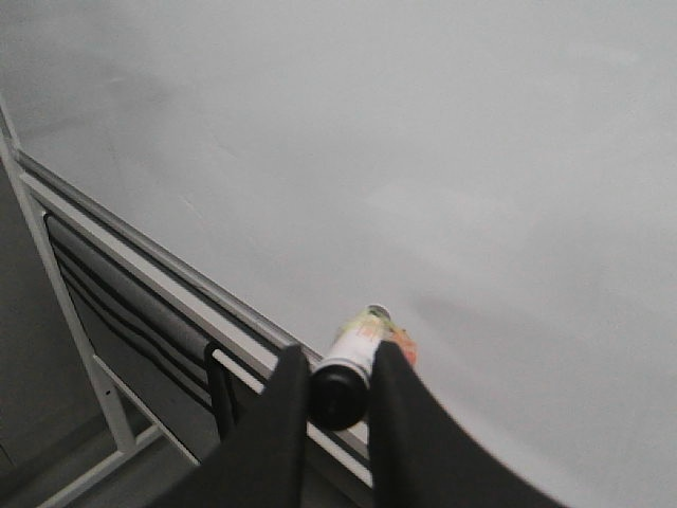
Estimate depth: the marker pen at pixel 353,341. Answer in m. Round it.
I'd say 0.13 meters.
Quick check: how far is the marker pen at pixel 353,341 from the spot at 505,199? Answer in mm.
The distance is about 129 millimeters.
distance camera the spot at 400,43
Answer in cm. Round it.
Depth: 23 centimeters.
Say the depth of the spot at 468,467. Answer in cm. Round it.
Somewhere near 7 centimeters.
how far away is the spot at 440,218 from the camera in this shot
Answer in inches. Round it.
The depth is 10 inches.
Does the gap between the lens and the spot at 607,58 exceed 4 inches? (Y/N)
Y
